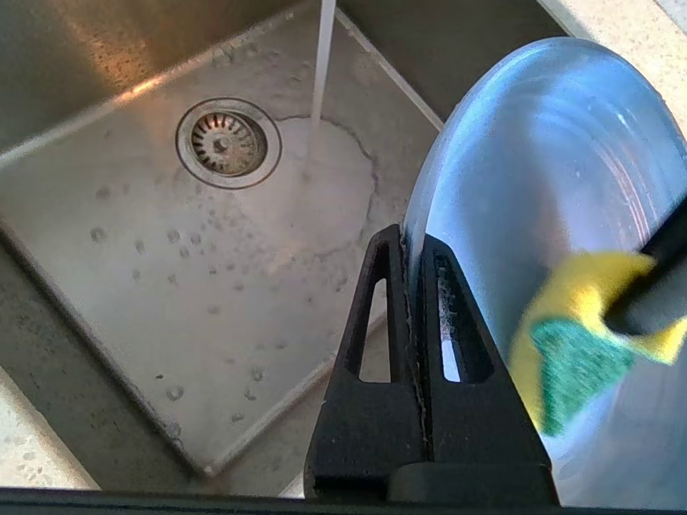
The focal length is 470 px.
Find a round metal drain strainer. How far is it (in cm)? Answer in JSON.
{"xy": [230, 145], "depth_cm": 52.5}
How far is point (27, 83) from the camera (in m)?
0.41
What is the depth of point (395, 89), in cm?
61.5
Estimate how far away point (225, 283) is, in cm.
47.7
